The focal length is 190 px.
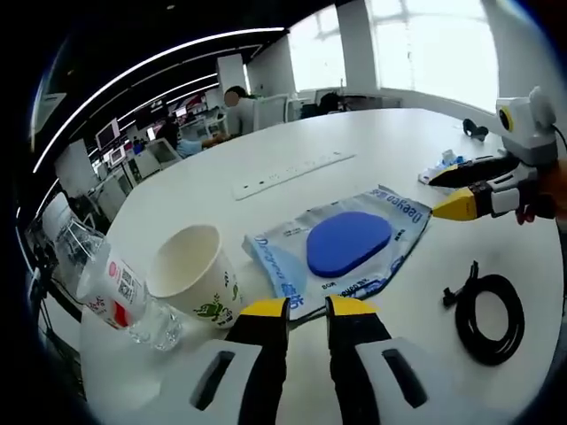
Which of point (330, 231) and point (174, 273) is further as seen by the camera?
point (330, 231)

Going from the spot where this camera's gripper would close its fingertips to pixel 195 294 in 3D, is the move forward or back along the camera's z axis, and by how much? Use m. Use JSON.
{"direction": "back", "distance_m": 0.021}

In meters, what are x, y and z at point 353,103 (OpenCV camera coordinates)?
(0.728, -1.640, 2.234)

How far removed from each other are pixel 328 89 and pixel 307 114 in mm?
573

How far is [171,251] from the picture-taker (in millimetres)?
134

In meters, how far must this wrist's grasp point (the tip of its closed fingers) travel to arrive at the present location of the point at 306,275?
0.06

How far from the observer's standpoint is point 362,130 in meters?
0.60

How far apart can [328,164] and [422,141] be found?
1.223 feet

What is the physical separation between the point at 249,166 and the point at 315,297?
1.279ft

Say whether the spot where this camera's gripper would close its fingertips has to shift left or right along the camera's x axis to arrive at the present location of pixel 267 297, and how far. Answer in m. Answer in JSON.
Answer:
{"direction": "left", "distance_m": 0.032}

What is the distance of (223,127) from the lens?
8.194ft

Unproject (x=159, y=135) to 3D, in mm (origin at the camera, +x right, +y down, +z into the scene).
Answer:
(-1380, -812, 1299)

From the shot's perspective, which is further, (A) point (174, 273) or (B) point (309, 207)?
(B) point (309, 207)

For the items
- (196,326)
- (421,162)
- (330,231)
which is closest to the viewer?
(196,326)

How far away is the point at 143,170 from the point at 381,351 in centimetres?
532.8

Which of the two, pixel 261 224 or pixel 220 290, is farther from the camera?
pixel 261 224

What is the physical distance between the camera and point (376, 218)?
0.22m

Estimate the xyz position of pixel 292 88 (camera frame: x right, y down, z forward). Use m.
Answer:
(-0.218, -3.147, 3.735)

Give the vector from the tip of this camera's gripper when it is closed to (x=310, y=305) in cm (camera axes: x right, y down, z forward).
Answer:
(1.0, 2.6, 2.9)

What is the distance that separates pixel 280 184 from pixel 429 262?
0.920 feet

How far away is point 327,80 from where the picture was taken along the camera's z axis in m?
2.84

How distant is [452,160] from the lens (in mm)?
277

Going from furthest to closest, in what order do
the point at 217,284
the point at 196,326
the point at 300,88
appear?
the point at 300,88 → the point at 196,326 → the point at 217,284

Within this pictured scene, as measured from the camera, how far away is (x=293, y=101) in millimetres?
2676

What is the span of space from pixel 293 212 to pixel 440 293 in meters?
0.22

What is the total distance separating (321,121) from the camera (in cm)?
80.4

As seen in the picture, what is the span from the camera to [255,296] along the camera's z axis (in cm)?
17.6
